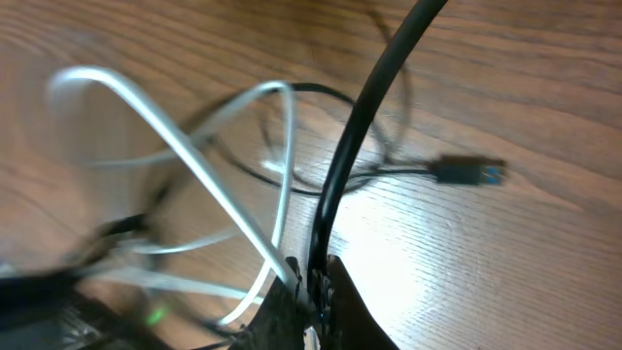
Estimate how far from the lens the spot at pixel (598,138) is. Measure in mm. 168 millimetres
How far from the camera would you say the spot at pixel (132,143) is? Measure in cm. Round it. 33 centimetres
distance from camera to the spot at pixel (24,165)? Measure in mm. 460 millimetres
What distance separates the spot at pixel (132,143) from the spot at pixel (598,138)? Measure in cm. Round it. 38 centimetres
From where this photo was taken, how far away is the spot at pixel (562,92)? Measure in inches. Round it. 7 inches
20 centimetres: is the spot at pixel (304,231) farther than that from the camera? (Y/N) Y
